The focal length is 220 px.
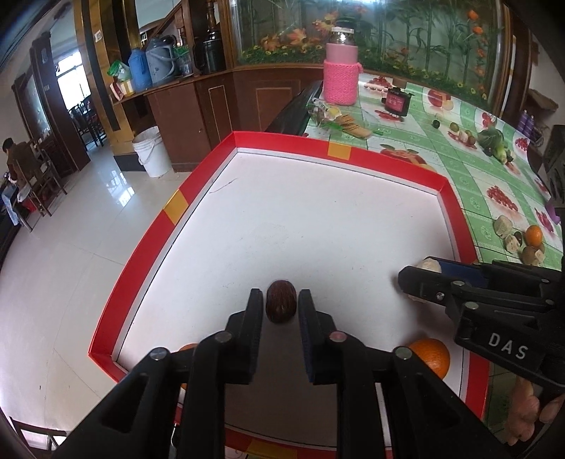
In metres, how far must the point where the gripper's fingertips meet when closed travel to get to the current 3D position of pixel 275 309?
0.010

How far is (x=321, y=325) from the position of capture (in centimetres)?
8.8

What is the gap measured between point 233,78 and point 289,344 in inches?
57.17

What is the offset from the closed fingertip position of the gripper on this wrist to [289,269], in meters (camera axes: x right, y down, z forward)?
(0.007, -0.012, 0.024)

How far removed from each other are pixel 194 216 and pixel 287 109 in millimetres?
343

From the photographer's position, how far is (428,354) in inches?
3.48

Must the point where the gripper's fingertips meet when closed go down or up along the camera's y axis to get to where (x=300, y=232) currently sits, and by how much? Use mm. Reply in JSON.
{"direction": "up", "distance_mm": 39}

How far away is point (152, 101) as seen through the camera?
107.3cm

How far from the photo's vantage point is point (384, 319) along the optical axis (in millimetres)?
130

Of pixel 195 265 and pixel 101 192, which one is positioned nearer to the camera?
pixel 195 265

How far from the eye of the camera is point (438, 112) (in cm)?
41.4

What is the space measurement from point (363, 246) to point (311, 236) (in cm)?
4.4

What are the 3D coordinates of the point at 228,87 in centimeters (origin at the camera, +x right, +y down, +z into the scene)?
(-32.5, -94.8, 110.3)

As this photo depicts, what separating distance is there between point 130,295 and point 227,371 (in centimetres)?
10.7

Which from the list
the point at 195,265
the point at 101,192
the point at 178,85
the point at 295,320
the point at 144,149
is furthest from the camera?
the point at 101,192

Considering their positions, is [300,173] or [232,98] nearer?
[300,173]

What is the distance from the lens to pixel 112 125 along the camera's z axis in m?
1.321

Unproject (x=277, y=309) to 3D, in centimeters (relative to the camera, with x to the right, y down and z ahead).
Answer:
(-0.2, 4.2, 12.5)

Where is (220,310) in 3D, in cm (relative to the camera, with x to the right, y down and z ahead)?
(-4.0, 4.7, 13.5)

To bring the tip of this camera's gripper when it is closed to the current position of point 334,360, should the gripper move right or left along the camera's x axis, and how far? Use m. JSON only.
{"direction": "right", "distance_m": 0.020}

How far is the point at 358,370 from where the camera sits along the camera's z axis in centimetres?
5.8

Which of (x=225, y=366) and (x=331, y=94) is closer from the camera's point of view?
(x=225, y=366)

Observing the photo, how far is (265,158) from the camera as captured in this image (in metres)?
0.239

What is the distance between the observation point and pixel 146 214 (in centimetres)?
130.9

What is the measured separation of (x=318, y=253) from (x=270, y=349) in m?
0.078

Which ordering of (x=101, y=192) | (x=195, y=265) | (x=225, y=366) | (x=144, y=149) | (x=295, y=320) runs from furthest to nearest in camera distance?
(x=101, y=192)
(x=144, y=149)
(x=195, y=265)
(x=295, y=320)
(x=225, y=366)

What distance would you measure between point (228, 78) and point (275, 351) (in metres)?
1.448
